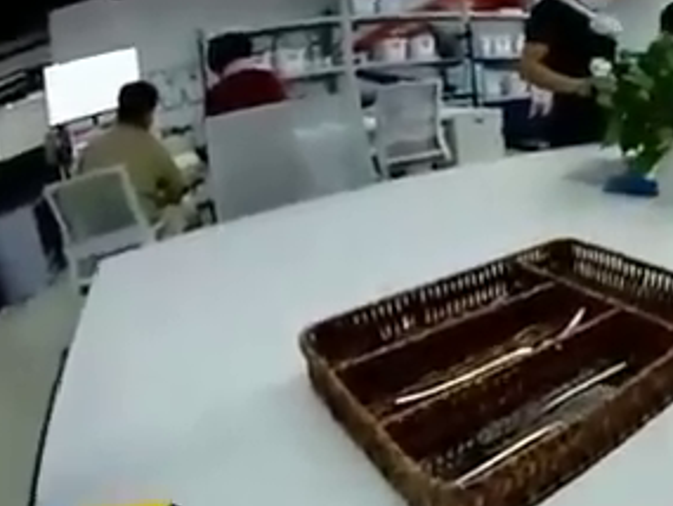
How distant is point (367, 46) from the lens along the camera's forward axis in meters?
4.327

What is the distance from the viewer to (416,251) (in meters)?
0.757

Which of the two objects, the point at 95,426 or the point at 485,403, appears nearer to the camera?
the point at 485,403

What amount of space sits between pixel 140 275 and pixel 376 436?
0.727 m

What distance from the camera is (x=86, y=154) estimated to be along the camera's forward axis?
6.505ft

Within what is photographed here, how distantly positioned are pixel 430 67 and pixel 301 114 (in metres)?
3.508

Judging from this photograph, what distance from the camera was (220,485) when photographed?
0.354 meters

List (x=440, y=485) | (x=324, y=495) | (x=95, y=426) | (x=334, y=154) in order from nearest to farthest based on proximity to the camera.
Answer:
(x=440, y=485)
(x=324, y=495)
(x=95, y=426)
(x=334, y=154)

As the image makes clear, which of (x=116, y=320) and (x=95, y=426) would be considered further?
(x=116, y=320)

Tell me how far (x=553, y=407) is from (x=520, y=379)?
0.117ft

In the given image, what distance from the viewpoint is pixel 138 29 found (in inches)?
162.31

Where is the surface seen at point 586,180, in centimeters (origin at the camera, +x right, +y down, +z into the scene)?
(55.3, -16.8, 101.0)

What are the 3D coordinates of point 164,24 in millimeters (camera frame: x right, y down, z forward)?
(-1727, -2083, 4162)

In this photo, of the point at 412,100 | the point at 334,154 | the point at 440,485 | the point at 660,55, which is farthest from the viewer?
the point at 412,100

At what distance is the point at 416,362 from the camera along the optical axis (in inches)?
16.54

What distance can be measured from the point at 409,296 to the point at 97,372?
40.1 cm

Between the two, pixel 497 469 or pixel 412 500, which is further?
pixel 412 500

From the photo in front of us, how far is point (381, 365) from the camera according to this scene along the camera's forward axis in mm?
411

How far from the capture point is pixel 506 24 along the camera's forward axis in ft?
14.536

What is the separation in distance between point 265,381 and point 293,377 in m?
0.030

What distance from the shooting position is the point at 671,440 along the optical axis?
0.289 m

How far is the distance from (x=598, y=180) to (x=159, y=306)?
92.4 cm

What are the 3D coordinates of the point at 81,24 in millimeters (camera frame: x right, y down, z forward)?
(-2584, -2121, 4000)
